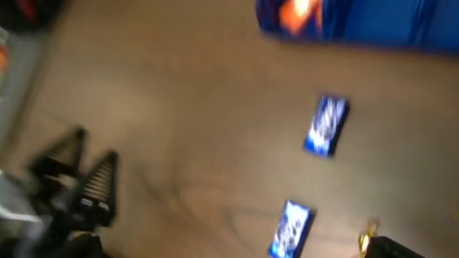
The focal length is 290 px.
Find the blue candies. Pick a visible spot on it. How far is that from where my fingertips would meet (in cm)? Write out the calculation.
Where the fingertips would meet: at (237, 236), depth ≈ 9.9 cm
Blue candies: at (291, 232), depth ≈ 36.6 cm
Forward = object depth − fingertip depth = 36.6 − 9.9 = 26.7 cm
Right of the fingertips ≈ 6.9 cm
Down from the fingertips ≈ 7.6 cm
Distance = √(forward² + right² + down²) = √(26.7² + 6.9² + 7.6²) = 28.6 cm
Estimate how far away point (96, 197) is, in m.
0.335
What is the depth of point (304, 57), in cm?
42.7
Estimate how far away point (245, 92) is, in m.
0.465
